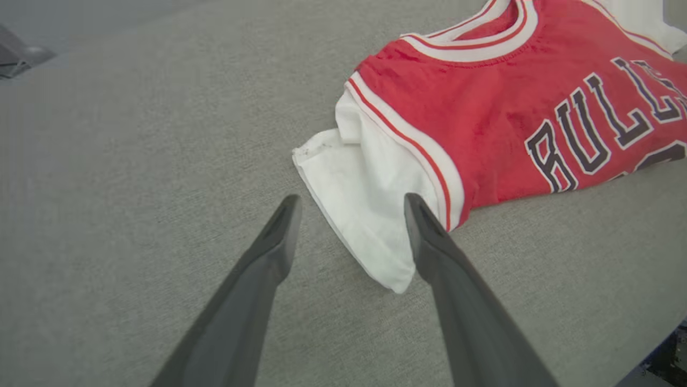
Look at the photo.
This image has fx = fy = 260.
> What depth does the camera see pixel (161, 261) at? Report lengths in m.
I'd estimate 0.172 metres.
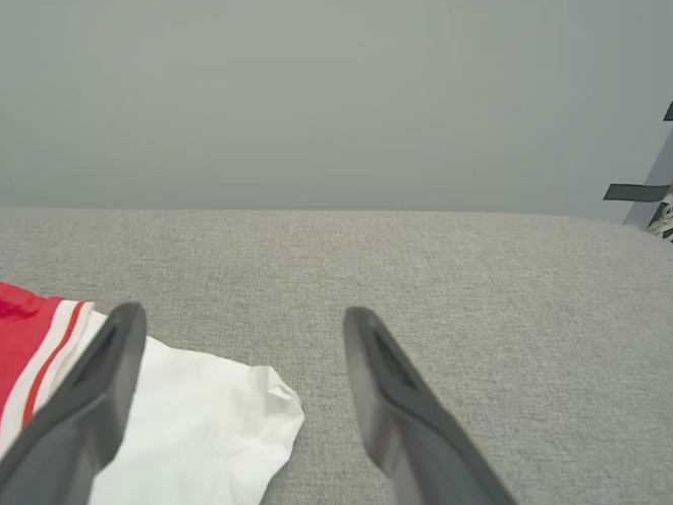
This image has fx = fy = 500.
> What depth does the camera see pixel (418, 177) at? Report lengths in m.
I'd estimate 0.593 metres.
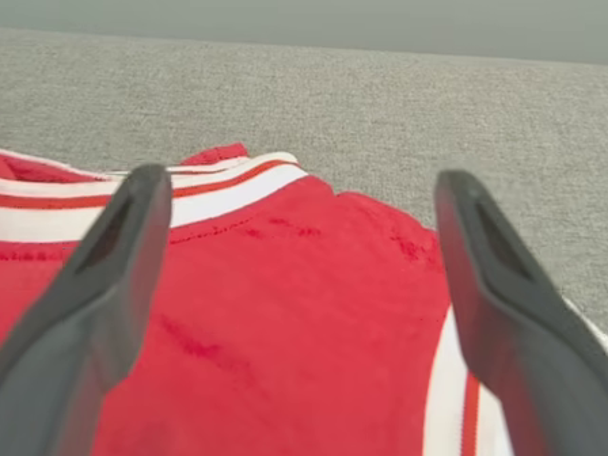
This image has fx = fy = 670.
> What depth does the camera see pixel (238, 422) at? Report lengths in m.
I'd estimate 0.169 metres.
